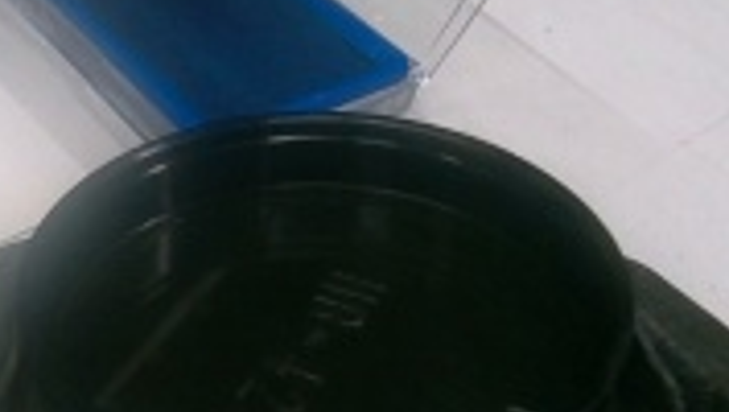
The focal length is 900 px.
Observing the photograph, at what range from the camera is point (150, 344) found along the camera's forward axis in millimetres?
111

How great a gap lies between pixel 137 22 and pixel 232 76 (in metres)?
0.04

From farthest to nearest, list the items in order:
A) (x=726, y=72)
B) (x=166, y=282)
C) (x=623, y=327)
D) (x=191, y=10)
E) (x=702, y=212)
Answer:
(x=726, y=72), (x=702, y=212), (x=191, y=10), (x=166, y=282), (x=623, y=327)

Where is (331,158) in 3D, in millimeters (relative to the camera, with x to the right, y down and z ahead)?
(-6, -7, 141)

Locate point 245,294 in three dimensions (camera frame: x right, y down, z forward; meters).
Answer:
(-0.017, 0.012, 0.123)

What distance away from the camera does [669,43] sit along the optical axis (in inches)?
14.87

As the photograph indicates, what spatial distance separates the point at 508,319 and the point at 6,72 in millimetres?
199

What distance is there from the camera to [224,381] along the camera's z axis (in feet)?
0.34

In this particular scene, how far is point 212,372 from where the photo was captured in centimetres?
10.6

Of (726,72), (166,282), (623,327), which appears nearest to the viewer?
(623,327)

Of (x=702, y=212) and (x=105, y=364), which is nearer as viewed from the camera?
(x=105, y=364)

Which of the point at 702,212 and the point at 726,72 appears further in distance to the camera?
the point at 726,72

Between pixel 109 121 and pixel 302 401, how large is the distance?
17.6cm

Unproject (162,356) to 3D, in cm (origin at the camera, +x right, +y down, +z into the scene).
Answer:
(-2.5, 1.9, 10.8)

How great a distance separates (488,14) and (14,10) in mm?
176

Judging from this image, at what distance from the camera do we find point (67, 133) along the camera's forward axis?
0.25 m

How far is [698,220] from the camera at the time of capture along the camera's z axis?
29.8 cm

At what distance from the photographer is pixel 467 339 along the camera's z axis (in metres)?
0.11

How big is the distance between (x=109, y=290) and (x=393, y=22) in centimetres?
23.7

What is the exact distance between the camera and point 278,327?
0.379 feet

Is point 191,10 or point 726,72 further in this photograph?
point 726,72

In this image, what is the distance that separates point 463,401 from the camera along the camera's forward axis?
101 mm

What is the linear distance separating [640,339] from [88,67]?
0.697 ft
